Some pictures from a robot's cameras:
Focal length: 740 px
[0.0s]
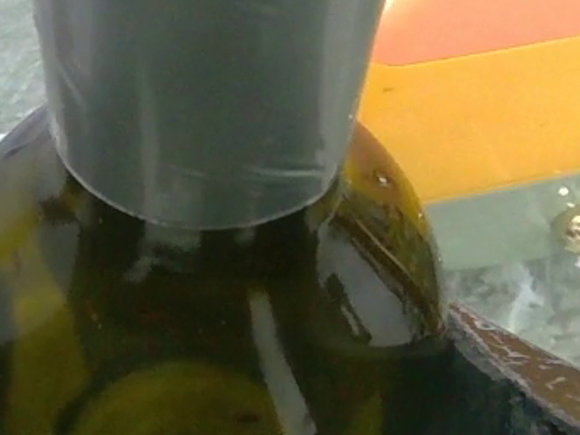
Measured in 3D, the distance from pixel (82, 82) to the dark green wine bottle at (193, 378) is 0.037 m.
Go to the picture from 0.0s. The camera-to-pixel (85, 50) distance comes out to 0.067 m.
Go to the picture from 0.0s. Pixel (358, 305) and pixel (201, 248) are 0.022 m apart.
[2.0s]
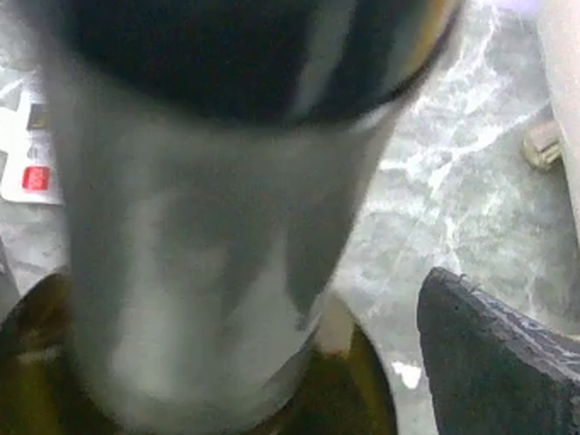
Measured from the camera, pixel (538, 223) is 0.391 m away.
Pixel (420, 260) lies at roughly 0.367 m from the camera.
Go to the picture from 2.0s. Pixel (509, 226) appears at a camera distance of 0.386 m.
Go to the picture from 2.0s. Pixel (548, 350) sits 0.101 m from the camera.
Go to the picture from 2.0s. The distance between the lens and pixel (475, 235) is 0.381 m.
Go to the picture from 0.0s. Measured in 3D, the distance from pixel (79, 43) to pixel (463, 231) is 0.274 m.
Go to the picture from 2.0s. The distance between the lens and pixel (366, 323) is 0.345 m.
